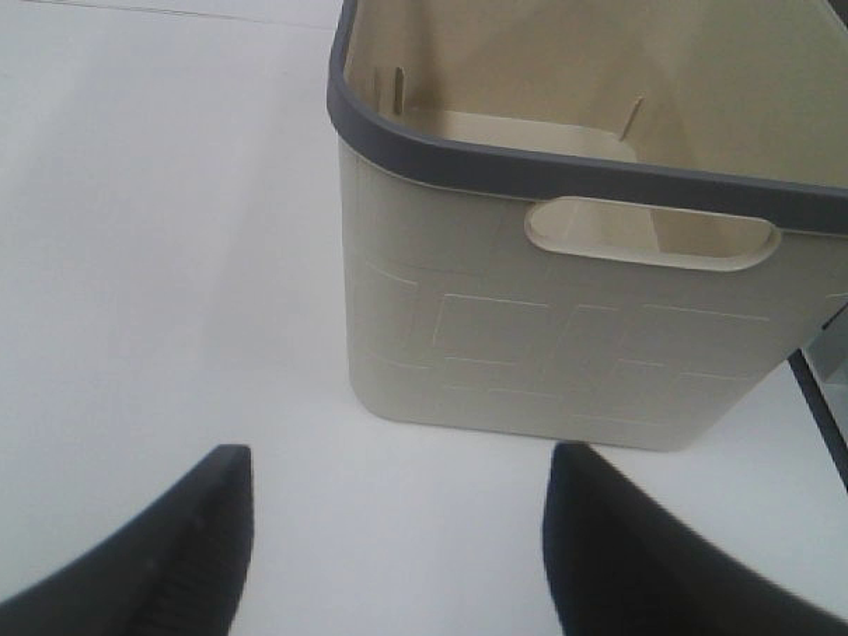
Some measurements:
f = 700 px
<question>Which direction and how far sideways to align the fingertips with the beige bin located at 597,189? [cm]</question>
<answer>Estimate: 7.3 cm right.</answer>
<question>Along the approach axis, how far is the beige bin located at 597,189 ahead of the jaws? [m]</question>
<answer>About 0.146 m along the axis.</answer>
